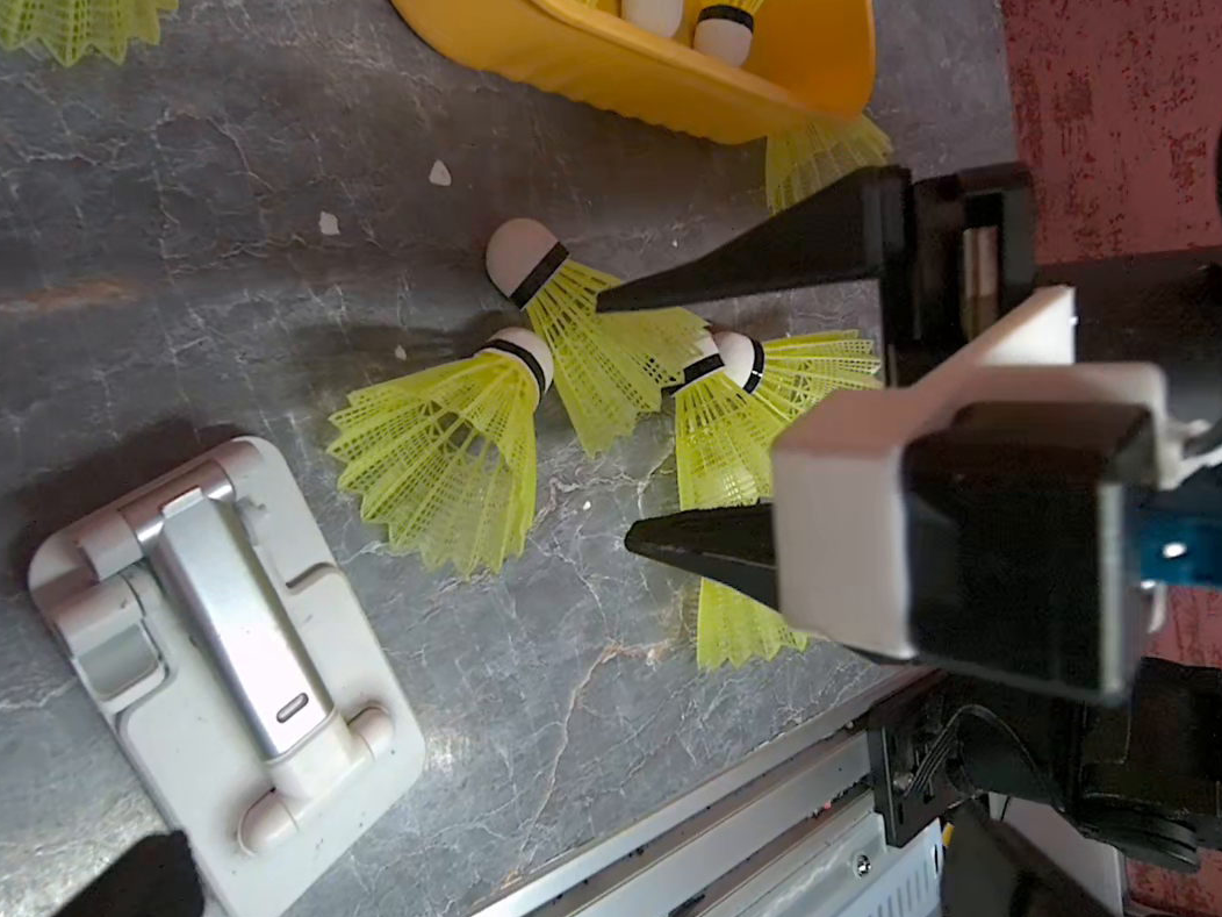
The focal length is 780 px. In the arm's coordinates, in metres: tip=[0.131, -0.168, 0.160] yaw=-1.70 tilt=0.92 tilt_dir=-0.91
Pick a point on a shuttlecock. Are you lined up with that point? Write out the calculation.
Shuttlecock: pixel (432, 444)
Going straight down, the gripper lands at: (208, 699)
Offset right in the image: about 0.069 m
Offset up in the image: about 0.065 m
Image right, in the arm's axes = (cos(yaw), sin(yaw)) = (cos(-1.70), sin(-1.70)) = (-0.129, -0.992)
Image up, in the arm's axes = (-sin(yaw), cos(yaw)) = (0.992, -0.129)
Move = offset right * image right + offset up * image up = 0.069 * (-0.129, -0.992) + 0.065 * (0.992, -0.129) = (0.056, -0.077) m
Target = tip + move = (0.131, -0.168) + (0.056, -0.077) = (0.187, -0.245) m
Distance to move = sqrt(0.056^2 + (-0.077)^2) = 0.095 m
Lined up (within 0.02 m)? 0.095 >= 0.02, so no
